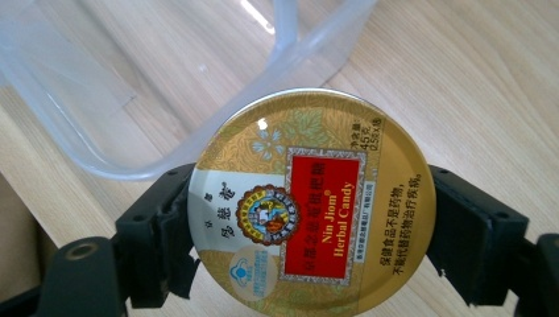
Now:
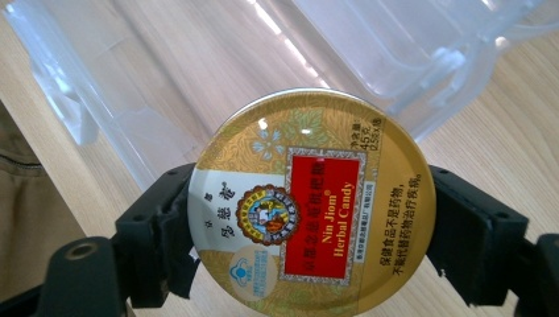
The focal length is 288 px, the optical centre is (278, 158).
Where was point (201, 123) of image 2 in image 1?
[138, 72]
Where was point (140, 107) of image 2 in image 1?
[73, 61]
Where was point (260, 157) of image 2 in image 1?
moved
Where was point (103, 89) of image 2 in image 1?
[31, 45]
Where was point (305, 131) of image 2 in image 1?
moved
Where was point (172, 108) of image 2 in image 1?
[107, 60]
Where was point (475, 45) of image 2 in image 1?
out of view
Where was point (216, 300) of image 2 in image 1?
hidden
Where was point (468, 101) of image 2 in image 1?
[420, 26]
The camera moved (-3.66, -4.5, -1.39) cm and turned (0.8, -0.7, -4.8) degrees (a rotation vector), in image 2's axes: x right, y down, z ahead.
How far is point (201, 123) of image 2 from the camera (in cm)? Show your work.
Same point in image 1: (138, 72)
Lens distortion: small
Corrected for the turn = (138, 72) rotated by (-0.8, 0.7, 4.8) degrees = (150, 66)
Disparity in y = 66 - 123 = -57 px
Pixels from centre = 66 - 158 = -92 px
Depth = (focal length * move down - pixels from centre * move ahead) / disparity = (288 * (-4.5) - (-92) * (-1.39)) / (-57) = (-1296 - 127.88) / (-57) = -1423.88 / (-57) = 25.0 cm
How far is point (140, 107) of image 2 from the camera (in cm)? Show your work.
Same point in image 1: (73, 61)
Lens distortion: small
Corrected for the turn = (73, 61) rotated by (-0.8, 0.7, 4.8) degrees = (88, 50)
Disparity in y = 50 - 107 = -57 px
Pixels from centre = 50 - 158 = -108 px
Depth = (focal length * move down - pixels from centre * move ahead) / disparity = (288 * (-4.5) - (-108) * (-1.39)) / (-57) = (-1296 - 150.12) / (-57) = -1446.12 / (-57) = 25.4 cm
